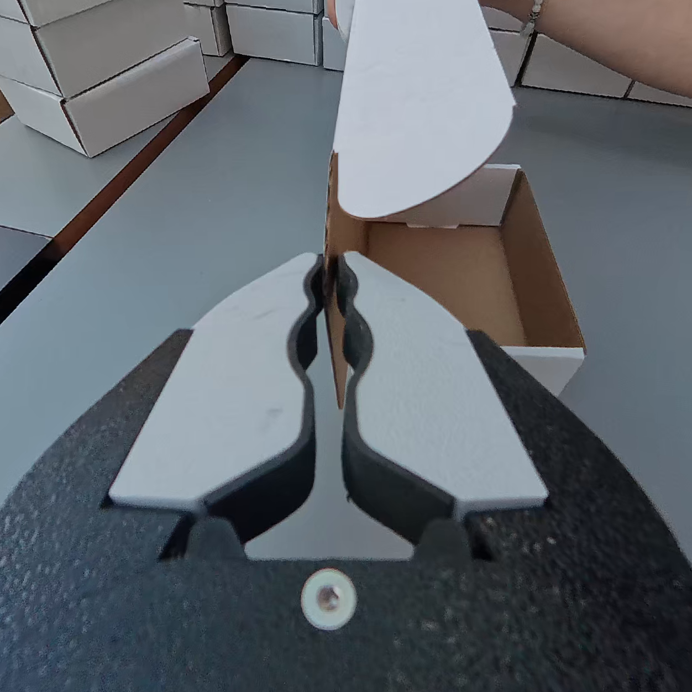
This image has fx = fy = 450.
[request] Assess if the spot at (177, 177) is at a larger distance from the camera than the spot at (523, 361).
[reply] Yep.
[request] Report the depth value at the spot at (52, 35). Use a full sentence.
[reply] The distance between the camera and the spot at (52, 35) comes out to 29.6 cm.
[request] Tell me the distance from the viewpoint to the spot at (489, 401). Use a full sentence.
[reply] The spot at (489, 401) appears at a camera distance of 8.0 cm.
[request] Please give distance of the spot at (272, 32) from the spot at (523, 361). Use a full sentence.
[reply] Between the spot at (272, 32) and the spot at (523, 361), the distance is 46.8 cm.
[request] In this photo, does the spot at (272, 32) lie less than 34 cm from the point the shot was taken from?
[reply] Nope.
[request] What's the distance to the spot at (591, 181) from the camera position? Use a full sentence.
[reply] From the lens, the spot at (591, 181) is about 37.3 cm away.
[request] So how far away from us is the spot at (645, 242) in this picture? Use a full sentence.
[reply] The range from the camera to the spot at (645, 242) is 33.4 cm.
